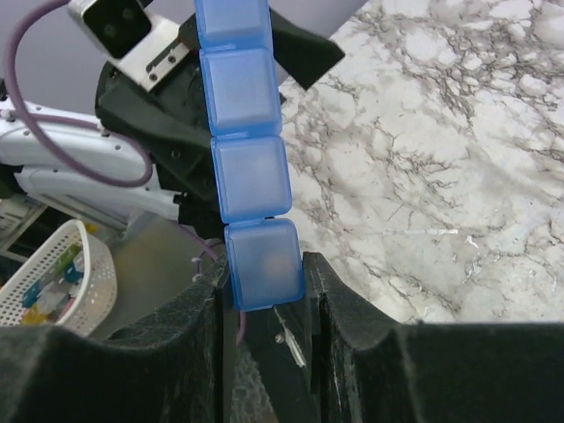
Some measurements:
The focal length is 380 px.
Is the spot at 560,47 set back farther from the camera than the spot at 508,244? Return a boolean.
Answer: True
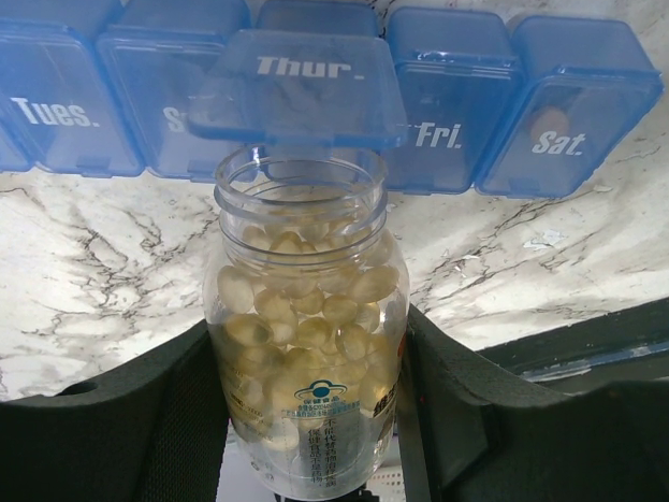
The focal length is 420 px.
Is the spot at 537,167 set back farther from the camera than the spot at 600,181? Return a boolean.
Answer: False
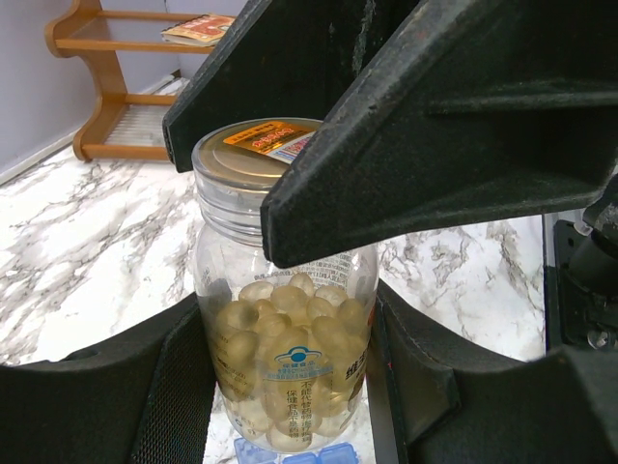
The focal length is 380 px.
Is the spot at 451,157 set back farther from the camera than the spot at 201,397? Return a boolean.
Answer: False
